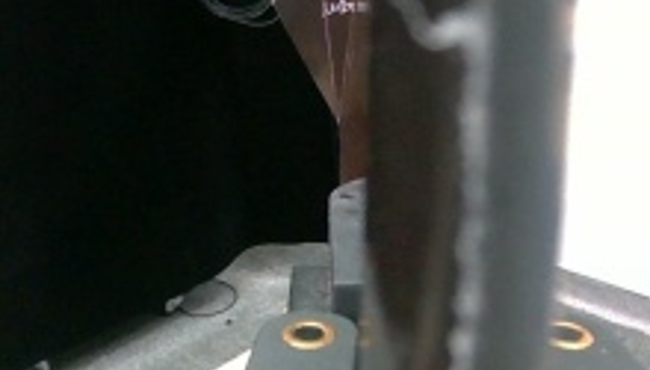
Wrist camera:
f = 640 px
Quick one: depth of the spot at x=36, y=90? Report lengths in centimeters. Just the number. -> 133.0
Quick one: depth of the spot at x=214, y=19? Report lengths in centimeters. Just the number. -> 157.0
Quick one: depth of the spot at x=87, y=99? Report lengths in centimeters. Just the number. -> 141.1
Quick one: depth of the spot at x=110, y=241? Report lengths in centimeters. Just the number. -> 154.5
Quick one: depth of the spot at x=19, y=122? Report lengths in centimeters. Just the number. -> 132.3
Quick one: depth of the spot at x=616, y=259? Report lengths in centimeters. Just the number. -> 157.3
